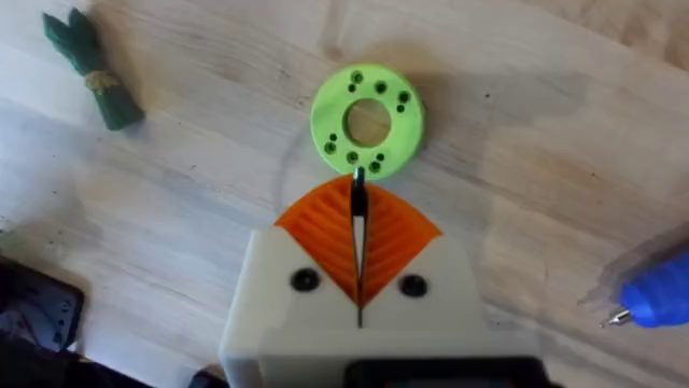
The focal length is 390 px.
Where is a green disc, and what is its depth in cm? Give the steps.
Pixel: (364, 81)
Opposite edges: (312, 108), (422, 133)
Size in the image = √((422 - 312)² + (133 - 108)²) = 113 px
Actual size ≈ 8.6 cm
Depth = focal length × actual size / size in the image = 390 × 8.6 / 113 = 29.7 cm
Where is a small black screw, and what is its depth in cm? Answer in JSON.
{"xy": [305, 280], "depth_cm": 12.1}
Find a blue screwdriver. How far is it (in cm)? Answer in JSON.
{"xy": [654, 295], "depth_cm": 29.2}
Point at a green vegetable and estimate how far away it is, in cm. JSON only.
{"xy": [72, 37], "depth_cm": 31.0}
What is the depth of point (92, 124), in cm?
34.6
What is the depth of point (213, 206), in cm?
35.1
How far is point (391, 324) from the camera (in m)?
0.107
